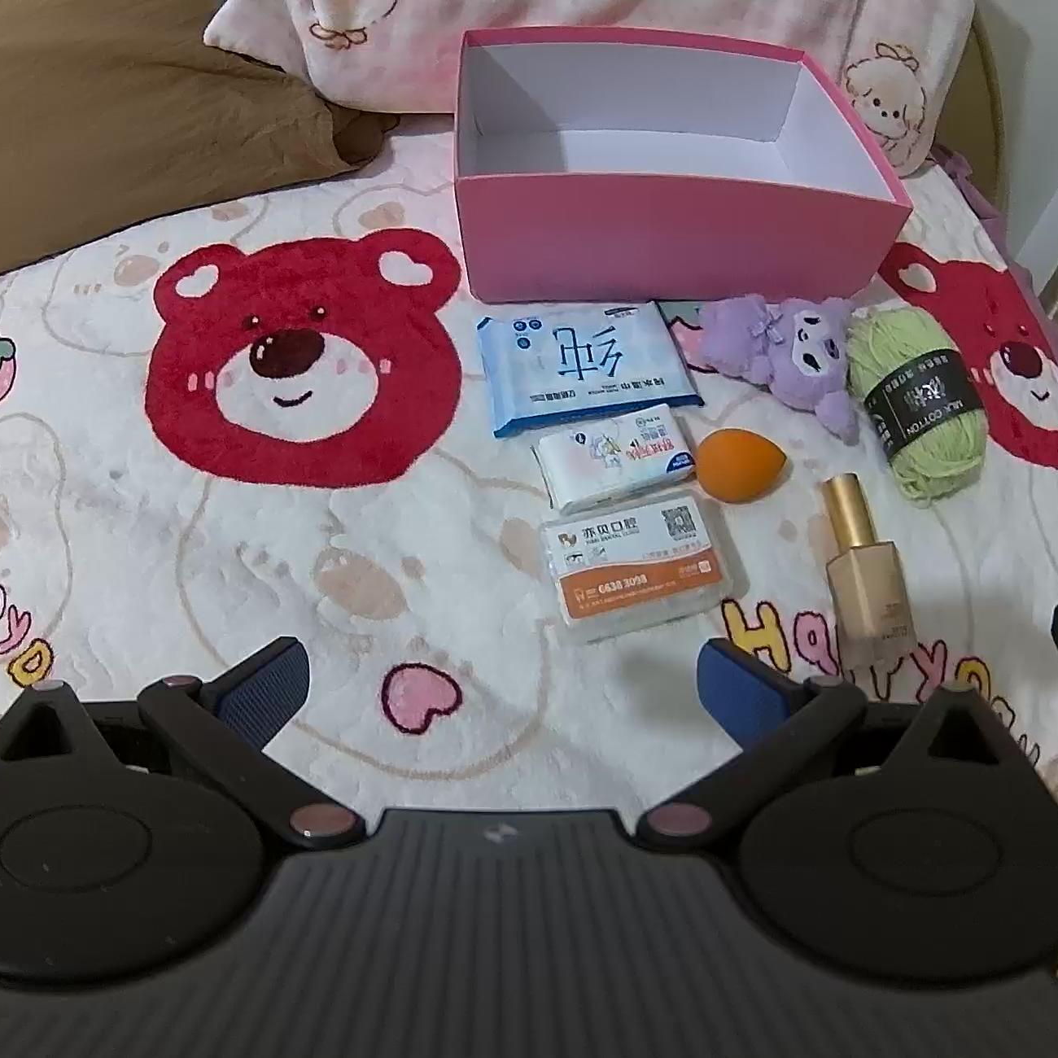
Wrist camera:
Pretend the robot grabs the pink box seen at (687,203) and brings it to the green yarn ball. Does the gripper carry it left or right in the frame? right
vertically in the picture, does the pink box seen at (687,203) go down or up to reach the small white packet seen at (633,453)? down
For the green yarn ball, the stationary target, which direction must the small white packet be moved horizontally in the image? right
Which way, right or left, should the purple plush toy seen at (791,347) be shifted to be centred horizontally in the image? left
